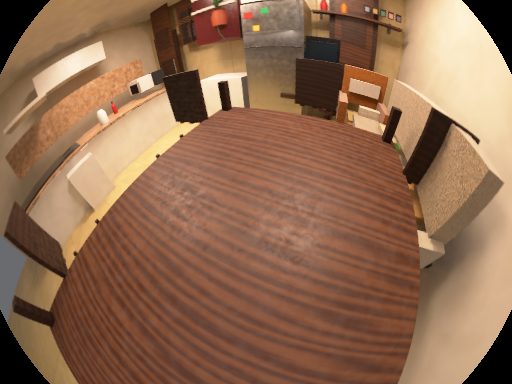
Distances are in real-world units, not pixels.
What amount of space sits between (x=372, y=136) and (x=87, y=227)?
354.4 cm

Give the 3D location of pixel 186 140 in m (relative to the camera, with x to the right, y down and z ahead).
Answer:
(-0.515, -0.382, 1.147)

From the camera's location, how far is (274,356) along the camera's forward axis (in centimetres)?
33.1

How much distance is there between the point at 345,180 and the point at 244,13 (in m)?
2.365

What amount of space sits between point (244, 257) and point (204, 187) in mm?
408

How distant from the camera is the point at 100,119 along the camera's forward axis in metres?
1.747

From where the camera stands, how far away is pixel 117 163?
218.4cm

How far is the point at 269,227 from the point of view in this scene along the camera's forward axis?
2.098ft

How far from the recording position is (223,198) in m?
0.752

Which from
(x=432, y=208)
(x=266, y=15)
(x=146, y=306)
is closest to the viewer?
(x=146, y=306)

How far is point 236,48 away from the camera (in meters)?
2.521

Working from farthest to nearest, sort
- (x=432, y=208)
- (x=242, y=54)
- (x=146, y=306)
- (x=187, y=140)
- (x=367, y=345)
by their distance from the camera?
(x=242, y=54)
(x=187, y=140)
(x=432, y=208)
(x=146, y=306)
(x=367, y=345)

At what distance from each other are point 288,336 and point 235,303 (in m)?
0.199

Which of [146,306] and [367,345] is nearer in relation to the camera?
[367,345]

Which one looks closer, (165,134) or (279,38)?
(279,38)

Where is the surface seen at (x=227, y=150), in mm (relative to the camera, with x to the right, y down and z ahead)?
(-173, -252, 1002)

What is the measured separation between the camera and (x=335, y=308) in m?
0.412

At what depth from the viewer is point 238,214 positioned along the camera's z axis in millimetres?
689

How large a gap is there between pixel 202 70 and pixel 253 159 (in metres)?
3.696

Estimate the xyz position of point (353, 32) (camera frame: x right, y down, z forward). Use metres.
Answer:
(1.406, -2.301, 1.368)

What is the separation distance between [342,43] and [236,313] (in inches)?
123.73

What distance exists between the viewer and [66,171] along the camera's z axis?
131.3 cm

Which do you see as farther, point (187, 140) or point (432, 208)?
point (187, 140)
